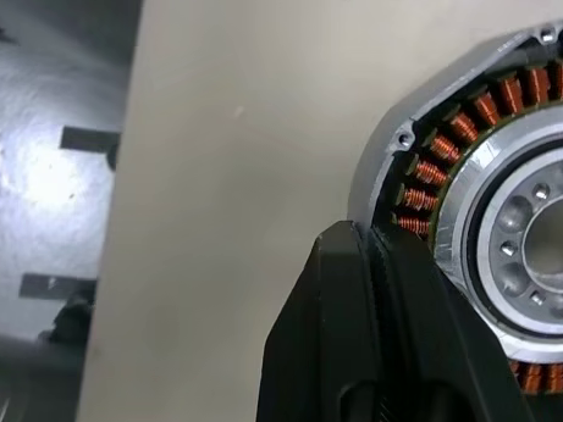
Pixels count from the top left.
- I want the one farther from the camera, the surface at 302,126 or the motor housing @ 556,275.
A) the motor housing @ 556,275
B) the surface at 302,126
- B
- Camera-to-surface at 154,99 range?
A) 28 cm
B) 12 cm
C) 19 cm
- B
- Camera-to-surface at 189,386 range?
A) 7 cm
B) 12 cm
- B
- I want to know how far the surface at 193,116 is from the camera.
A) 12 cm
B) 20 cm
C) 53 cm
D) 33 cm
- A
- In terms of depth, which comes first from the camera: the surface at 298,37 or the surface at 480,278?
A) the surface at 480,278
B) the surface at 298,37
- A
